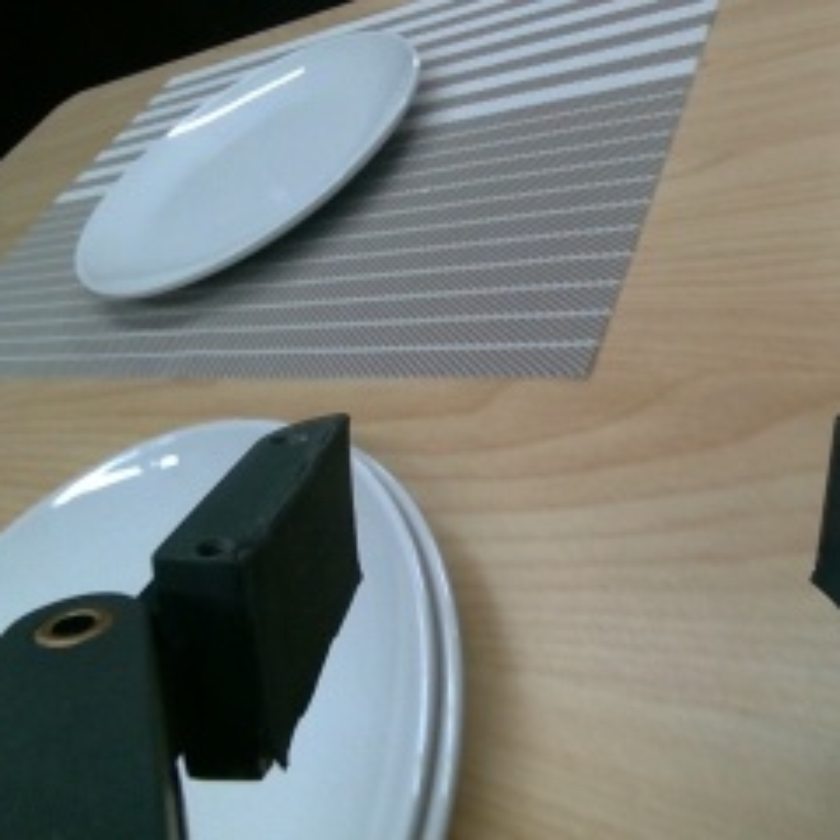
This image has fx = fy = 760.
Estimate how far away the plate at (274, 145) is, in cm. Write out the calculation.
Real size ≈ 19.5 cm
Edge pixels: (86, 286), (408, 45)
Size in pixels = √((408 - 86)² + (286 - 45)²) = 402 px
Depth = focal length × real size / size in pixels = 760 × 19.5 / 402 = 36.9 cm
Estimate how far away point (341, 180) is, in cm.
32.5
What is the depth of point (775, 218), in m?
0.23
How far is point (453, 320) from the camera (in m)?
0.26
